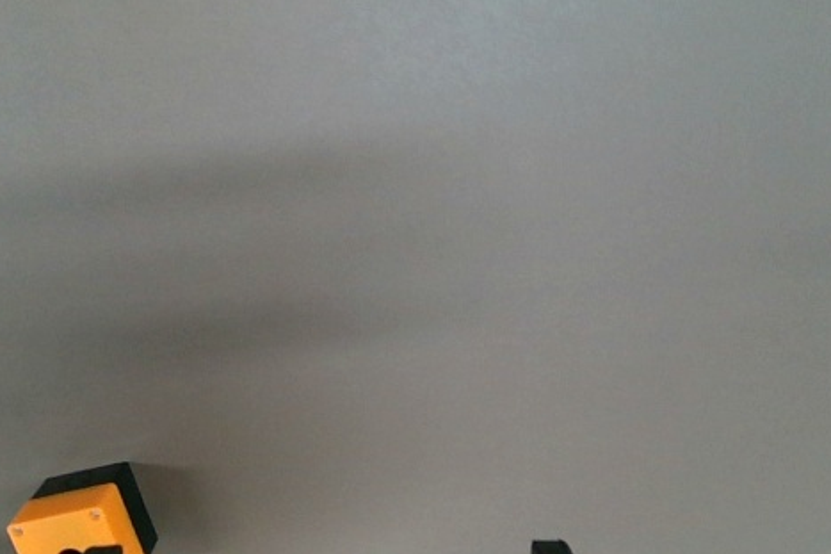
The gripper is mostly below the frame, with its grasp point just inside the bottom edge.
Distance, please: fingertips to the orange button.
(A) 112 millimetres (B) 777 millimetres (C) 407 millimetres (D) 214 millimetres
C
